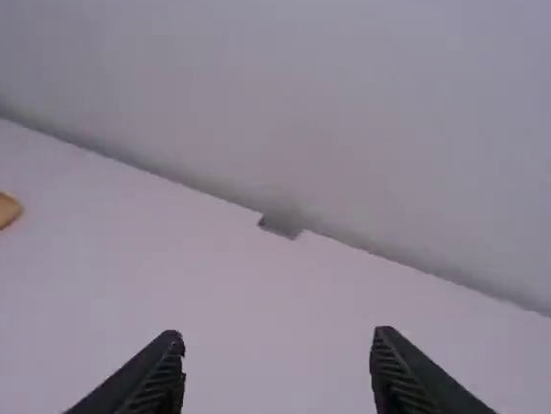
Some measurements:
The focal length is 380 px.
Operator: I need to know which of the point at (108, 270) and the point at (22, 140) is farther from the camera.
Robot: The point at (22, 140)
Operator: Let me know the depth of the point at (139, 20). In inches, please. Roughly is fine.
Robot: 21 inches
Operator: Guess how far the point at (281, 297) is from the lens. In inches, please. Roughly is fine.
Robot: 19 inches
